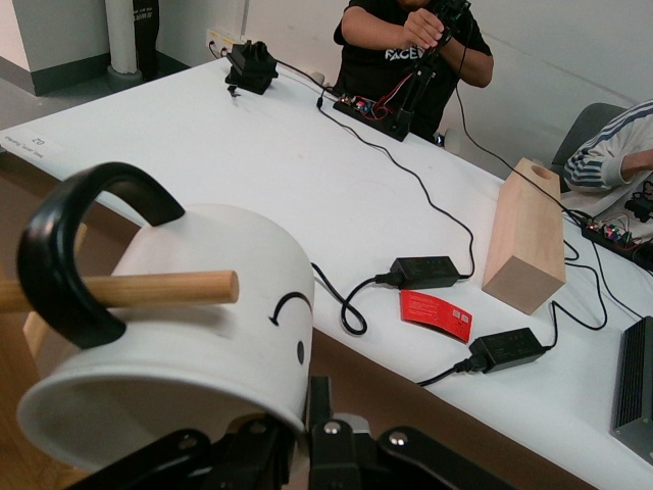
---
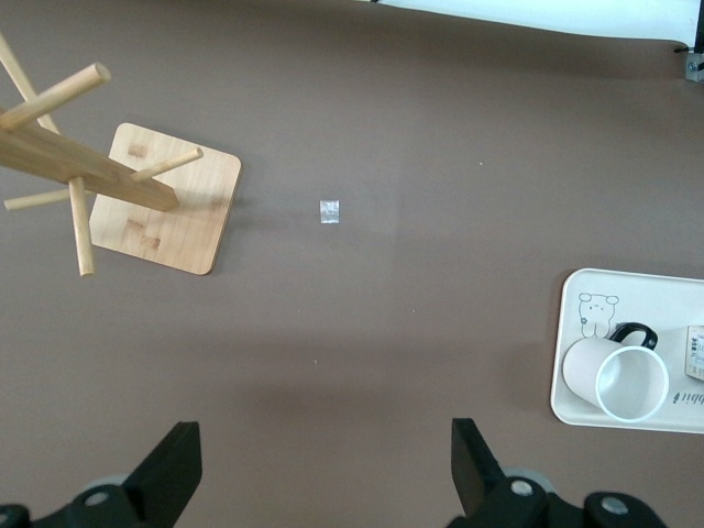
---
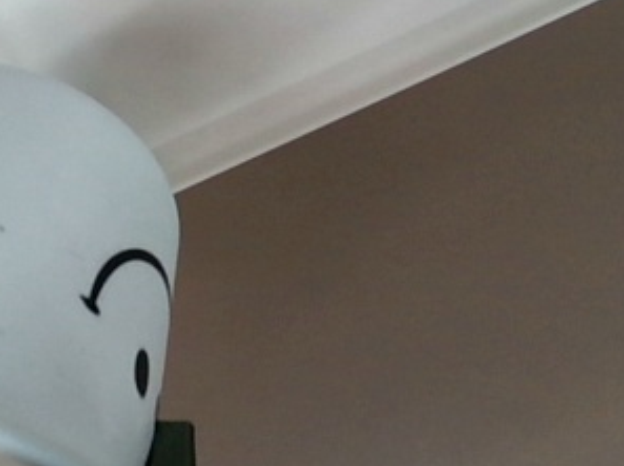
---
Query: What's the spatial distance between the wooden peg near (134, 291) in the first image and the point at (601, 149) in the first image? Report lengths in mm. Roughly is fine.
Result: 1411
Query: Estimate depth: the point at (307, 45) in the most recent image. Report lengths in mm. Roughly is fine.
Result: 325
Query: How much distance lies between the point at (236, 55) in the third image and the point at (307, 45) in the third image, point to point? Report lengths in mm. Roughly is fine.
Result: 29
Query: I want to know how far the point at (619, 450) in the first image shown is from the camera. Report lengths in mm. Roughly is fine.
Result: 537
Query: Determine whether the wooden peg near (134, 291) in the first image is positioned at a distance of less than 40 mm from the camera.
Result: No
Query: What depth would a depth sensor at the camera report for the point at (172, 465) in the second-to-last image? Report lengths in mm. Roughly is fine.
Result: 126
